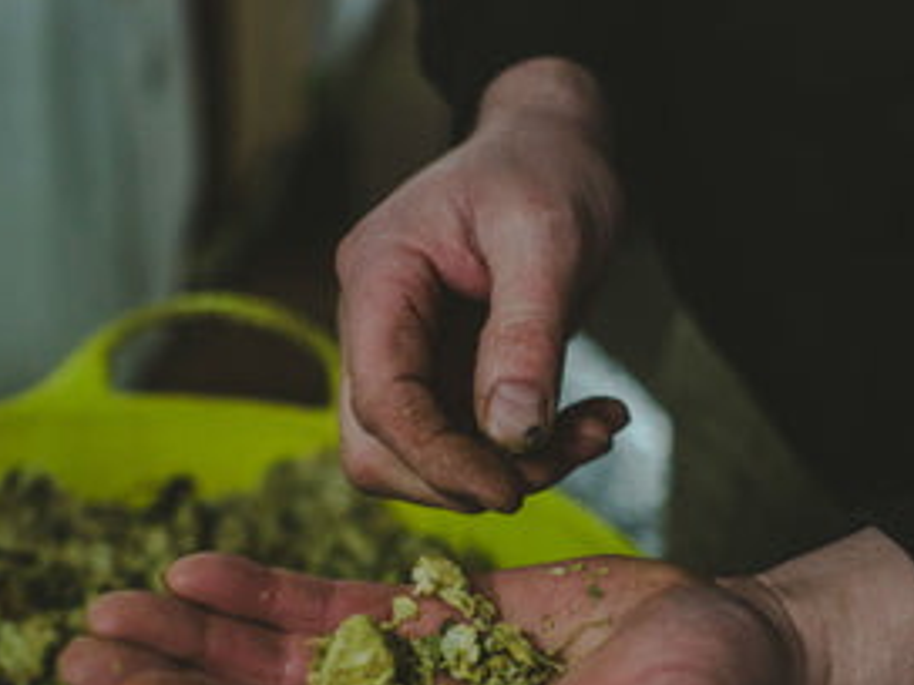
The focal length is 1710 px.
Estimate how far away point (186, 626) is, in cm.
41.0
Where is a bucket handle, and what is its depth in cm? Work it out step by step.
Position in the image: (179, 310)
Edges: (25, 394), (317, 327)
Apparent size = √((317 - 25)² + (394 - 327)²) = 300 px
Actual size ≈ 10.5 cm
Distance from the camera = focal length · actual size / apparent size = 1710 · 10.5 / 300 = 59.9 cm
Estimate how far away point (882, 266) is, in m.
0.535
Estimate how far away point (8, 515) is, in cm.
56.3
